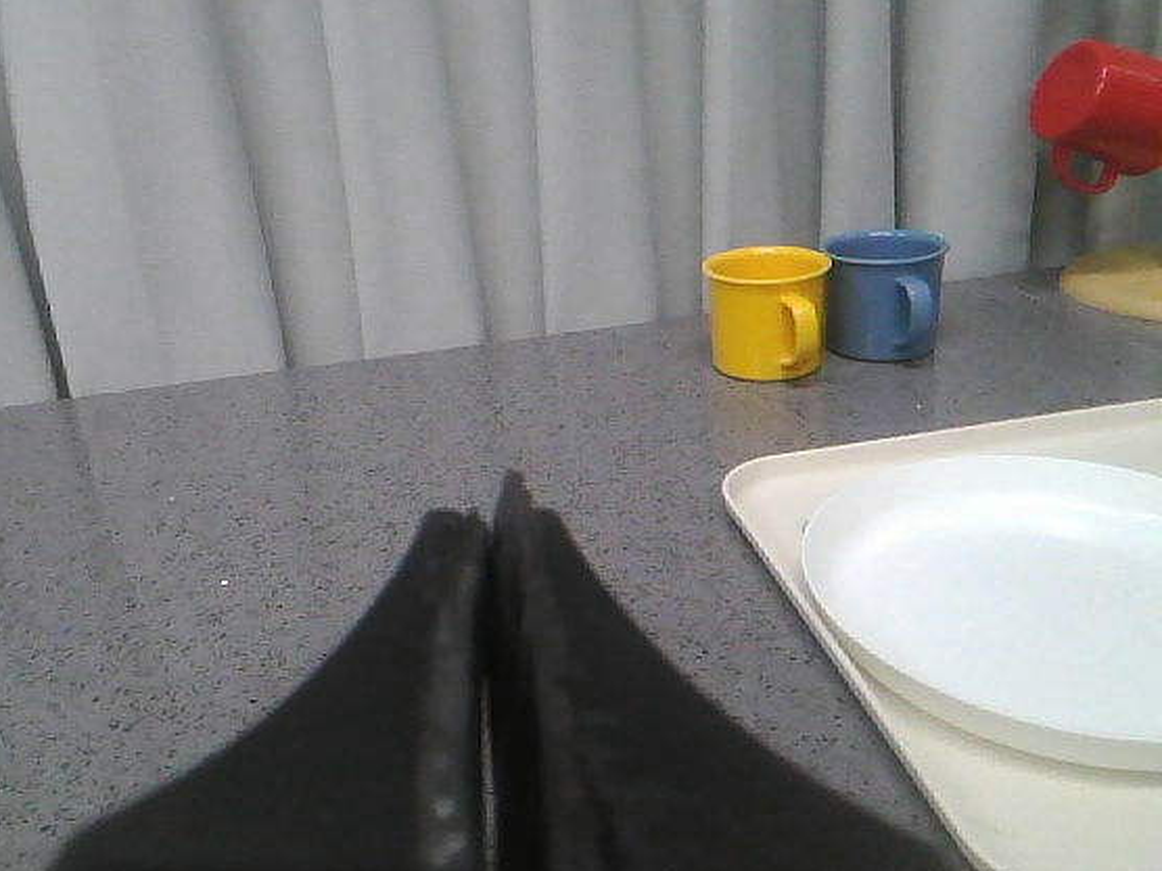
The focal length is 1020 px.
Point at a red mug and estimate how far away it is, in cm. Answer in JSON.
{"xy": [1100, 92], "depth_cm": 64.2}
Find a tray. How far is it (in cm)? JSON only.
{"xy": [1052, 830], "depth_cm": 30.5}
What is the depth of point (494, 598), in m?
0.111
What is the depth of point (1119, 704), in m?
0.350
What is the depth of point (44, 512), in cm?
57.1
